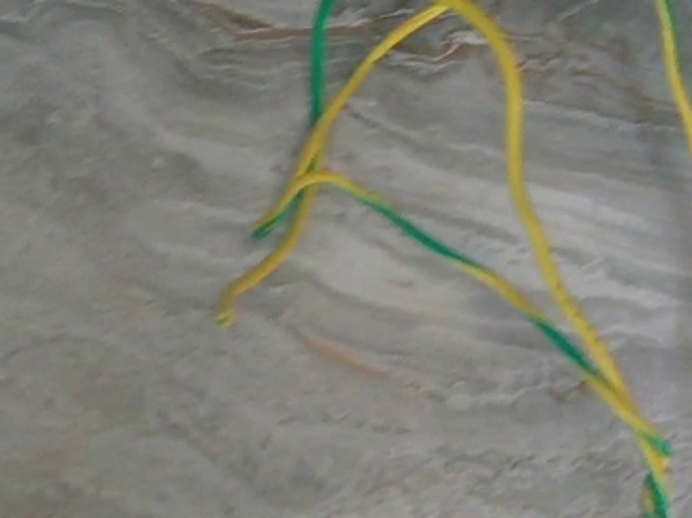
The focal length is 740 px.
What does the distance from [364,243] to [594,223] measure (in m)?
0.060

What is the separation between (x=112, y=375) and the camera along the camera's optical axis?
0.157 m

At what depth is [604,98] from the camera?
199mm

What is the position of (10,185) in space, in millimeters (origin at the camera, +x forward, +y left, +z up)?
(159, 74, 16)

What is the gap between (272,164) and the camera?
0.174m

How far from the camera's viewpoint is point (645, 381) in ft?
0.617

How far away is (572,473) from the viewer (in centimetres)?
17.9

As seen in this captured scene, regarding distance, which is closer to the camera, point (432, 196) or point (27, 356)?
point (27, 356)

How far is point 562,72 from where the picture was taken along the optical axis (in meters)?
0.197

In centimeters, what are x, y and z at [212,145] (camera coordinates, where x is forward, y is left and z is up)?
(17.1, 3.1, 2.6)

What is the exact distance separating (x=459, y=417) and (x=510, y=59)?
9.0 cm

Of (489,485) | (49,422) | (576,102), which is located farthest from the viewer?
(576,102)

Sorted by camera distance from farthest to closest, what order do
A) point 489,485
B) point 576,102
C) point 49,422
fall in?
point 576,102 → point 489,485 → point 49,422

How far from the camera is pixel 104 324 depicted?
0.158 m

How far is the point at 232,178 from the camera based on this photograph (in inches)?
6.74

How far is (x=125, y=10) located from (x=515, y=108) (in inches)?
3.83

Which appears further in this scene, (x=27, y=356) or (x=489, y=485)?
(x=489, y=485)

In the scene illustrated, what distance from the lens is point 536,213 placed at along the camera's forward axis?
18.9 cm

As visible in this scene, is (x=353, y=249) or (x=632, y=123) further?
(x=632, y=123)

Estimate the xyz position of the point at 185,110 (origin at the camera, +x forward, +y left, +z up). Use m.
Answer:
(0.171, 0.037, 0.034)

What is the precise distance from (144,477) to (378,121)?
9.9cm

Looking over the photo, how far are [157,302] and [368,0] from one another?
90 mm

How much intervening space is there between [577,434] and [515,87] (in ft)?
0.286
